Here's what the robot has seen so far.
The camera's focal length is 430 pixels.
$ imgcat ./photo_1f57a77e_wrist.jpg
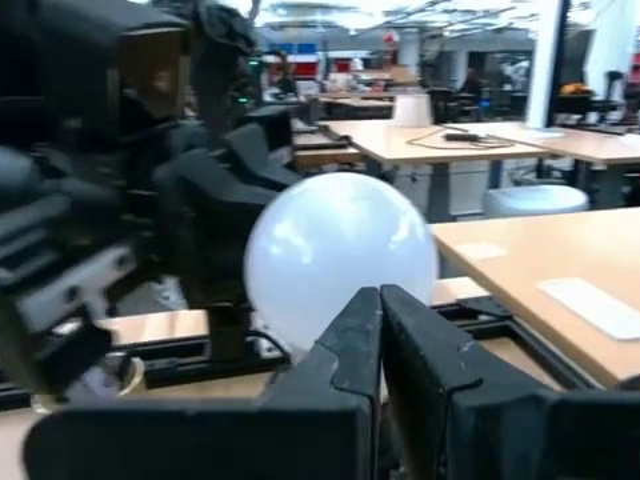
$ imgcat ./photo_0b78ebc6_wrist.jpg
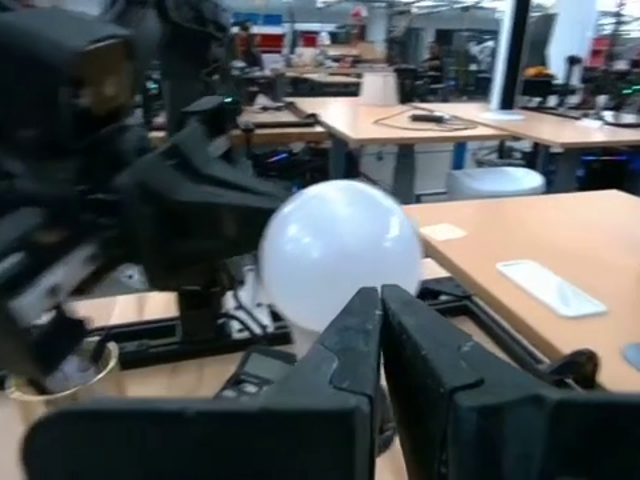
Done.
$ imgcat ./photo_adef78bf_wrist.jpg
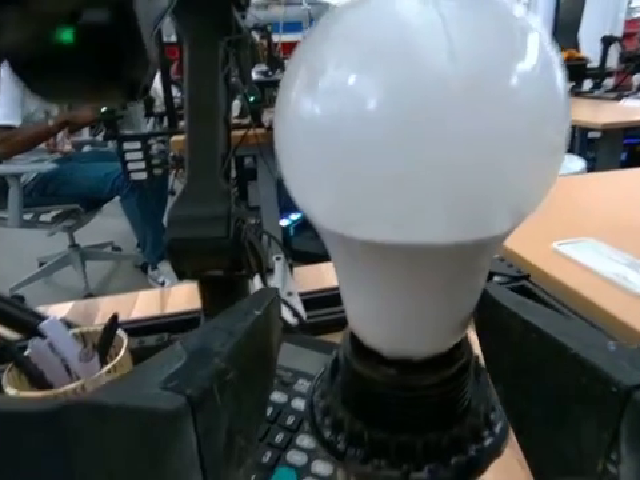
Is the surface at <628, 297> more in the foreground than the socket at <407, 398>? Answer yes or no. No.
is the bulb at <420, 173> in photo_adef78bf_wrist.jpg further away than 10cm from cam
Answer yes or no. No.
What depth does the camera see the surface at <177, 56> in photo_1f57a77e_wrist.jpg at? In camera coordinates, the surface at <177, 56> in photo_1f57a77e_wrist.jpg has a depth of 19cm.
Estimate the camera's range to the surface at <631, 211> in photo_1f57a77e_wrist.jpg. The range from the camera to the surface at <631, 211> in photo_1f57a77e_wrist.jpg is 110cm.
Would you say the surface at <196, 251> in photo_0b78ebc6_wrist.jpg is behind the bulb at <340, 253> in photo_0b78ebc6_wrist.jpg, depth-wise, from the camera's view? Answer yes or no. Yes.
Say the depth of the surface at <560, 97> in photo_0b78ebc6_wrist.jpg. The surface at <560, 97> in photo_0b78ebc6_wrist.jpg has a depth from the camera of 333cm.
